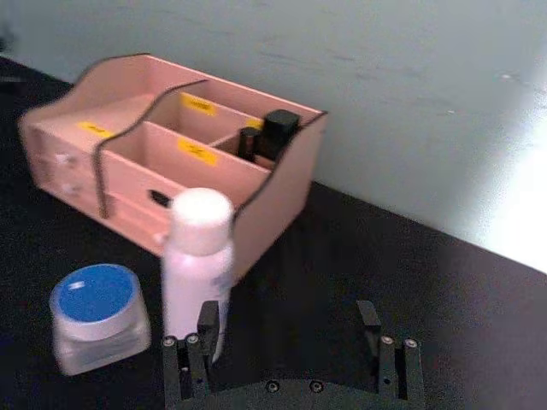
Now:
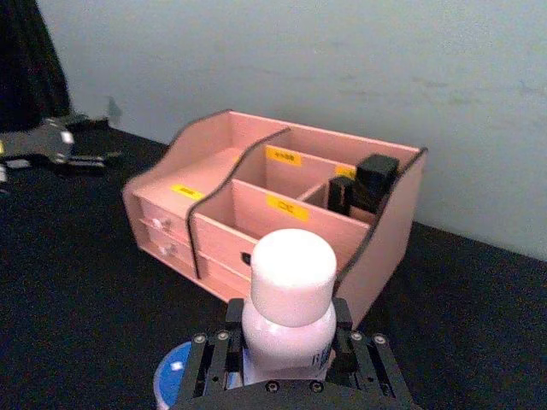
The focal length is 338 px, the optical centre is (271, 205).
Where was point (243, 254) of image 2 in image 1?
[152, 193]
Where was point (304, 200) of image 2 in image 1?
[215, 146]
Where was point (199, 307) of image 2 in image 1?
[104, 244]
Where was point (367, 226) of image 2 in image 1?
[267, 171]
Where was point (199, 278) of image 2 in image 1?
[105, 217]
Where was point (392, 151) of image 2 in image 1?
[296, 110]
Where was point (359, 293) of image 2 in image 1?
[257, 232]
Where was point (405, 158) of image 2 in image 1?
[307, 116]
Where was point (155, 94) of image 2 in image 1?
[62, 25]
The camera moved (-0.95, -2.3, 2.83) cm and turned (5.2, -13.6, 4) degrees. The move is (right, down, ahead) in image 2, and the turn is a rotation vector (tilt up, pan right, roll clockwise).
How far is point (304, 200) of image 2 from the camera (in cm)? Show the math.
Match in image 1: (215, 146)
Lens distortion: small
With the camera's turn undone = (215, 146) rotated by (-5.2, 13.6, -4) degrees = (293, 179)
Parallax in y = 179 - 200 = -21 px
Pixels from centre = 179 - 205 = -26 px
Depth = (focal length * move down - pixels from centre * move ahead) / parallax = (338 * (-2.3) - (-26) * 2.83) / (-21) = (-777.4 - (-73.58)) / (-21) = -703.82 / (-21) = 33.5 cm
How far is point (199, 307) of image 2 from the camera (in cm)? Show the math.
Match in image 1: (104, 244)
Lens distortion: small
With the camera's turn undone = (104, 244) rotated by (-5.2, 13.6, -4) degrees = (197, 279)
Parallax in y = 279 - 307 = -28 px
Pixels from centre = 279 - 205 = 74 px
Depth = (focal length * move down - pixels from centre * move ahead) / parallax = (338 * (-2.3) - 74 * 2.83) / (-28) = (-777.4 - 209.42) / (-28) = -986.82 / (-28) = 35.2 cm
